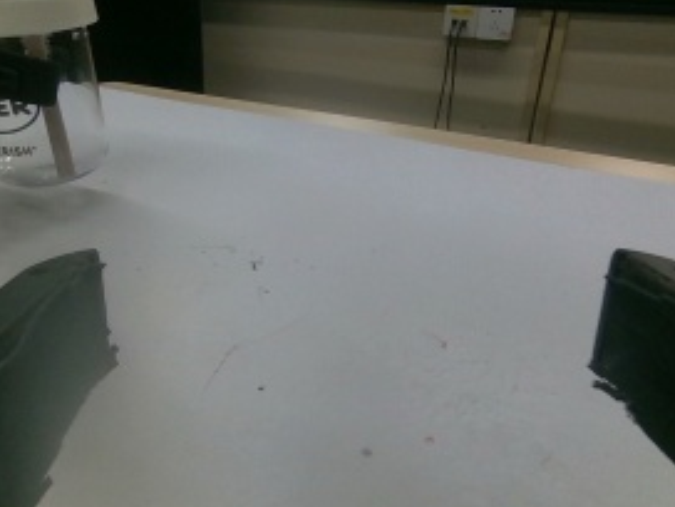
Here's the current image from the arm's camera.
**In this picture, how far from the camera is pixel 636,105?**
55 inches

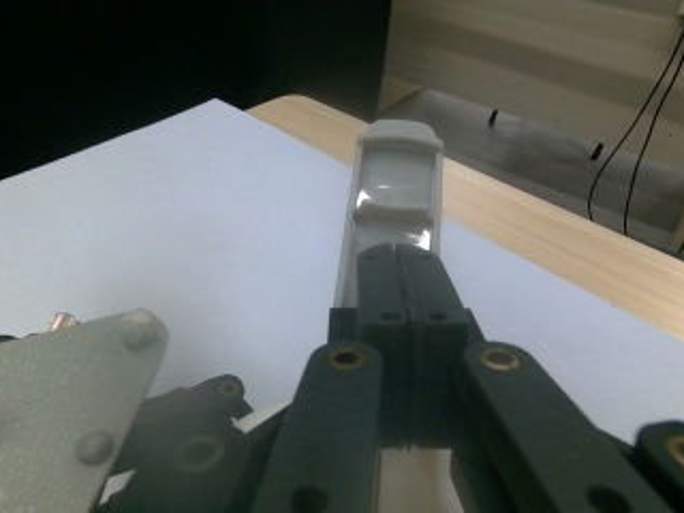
**In this picture, how far from the camera is pixel 509,176?**
62 inches

